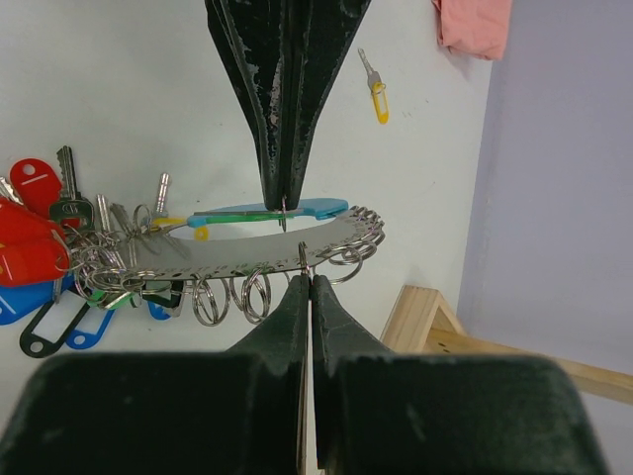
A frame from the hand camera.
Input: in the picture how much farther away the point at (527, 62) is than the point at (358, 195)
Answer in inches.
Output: Just about 9.6 inches.
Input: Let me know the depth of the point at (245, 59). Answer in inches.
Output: It's about 4.1 inches away.
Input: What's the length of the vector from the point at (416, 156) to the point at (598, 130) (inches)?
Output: Around 12.2 inches, point to point.
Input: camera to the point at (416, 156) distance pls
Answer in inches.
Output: Around 20.8 inches.
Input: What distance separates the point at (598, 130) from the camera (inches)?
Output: It's 23.2 inches away.
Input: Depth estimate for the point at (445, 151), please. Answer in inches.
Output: The point at (445, 151) sits about 23.2 inches away.
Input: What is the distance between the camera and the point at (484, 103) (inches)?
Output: Close to 27.0 inches.
